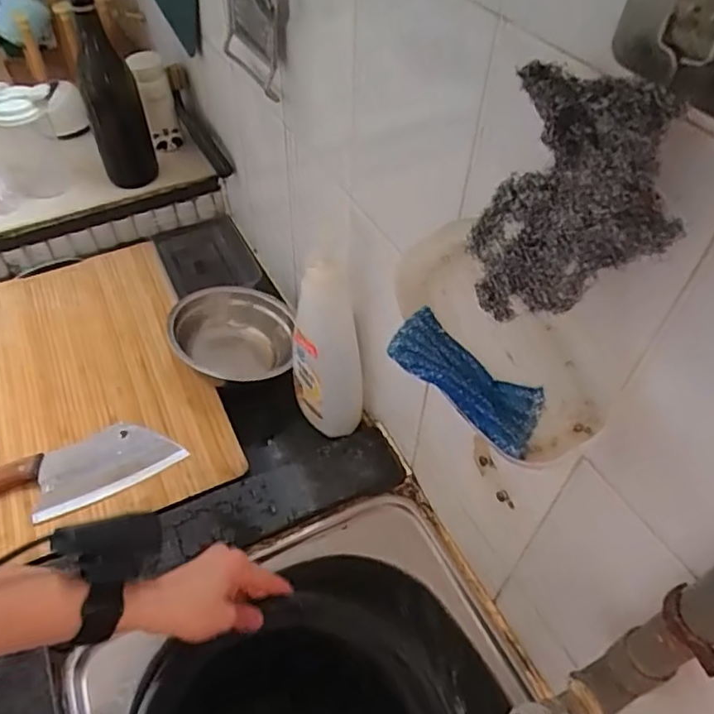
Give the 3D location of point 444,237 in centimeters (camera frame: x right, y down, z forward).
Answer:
(5.2, -7.1, 35.6)

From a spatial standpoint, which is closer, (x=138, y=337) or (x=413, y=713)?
(x=413, y=713)

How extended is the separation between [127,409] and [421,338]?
51.0 centimetres

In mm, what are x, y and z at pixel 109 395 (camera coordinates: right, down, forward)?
(-314, 48, 737)

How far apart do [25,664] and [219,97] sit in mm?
706

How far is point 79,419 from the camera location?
28.46 inches

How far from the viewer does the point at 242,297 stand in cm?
78.0

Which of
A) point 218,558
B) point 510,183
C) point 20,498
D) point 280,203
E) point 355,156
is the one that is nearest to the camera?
point 510,183

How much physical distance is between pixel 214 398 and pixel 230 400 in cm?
3.5

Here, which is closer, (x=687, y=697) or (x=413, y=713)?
(x=687, y=697)

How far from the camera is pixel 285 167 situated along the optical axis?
33.78 inches

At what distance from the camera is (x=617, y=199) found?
0.219 metres

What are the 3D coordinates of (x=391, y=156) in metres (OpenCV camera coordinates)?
(0.064, -0.373, 1.106)

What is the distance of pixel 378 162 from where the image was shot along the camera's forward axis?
1.095 meters

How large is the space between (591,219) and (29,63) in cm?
113.4

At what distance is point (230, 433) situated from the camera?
679mm

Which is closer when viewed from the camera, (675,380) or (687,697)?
(675,380)

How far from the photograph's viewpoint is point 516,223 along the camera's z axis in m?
0.287

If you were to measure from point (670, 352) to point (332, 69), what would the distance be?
0.721 m

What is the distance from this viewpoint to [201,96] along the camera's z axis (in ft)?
2.723

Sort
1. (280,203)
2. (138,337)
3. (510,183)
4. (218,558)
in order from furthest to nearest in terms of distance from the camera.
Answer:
(280,203) → (138,337) → (218,558) → (510,183)

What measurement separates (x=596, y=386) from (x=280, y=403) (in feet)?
1.513

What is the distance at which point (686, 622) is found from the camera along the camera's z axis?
0.995 ft
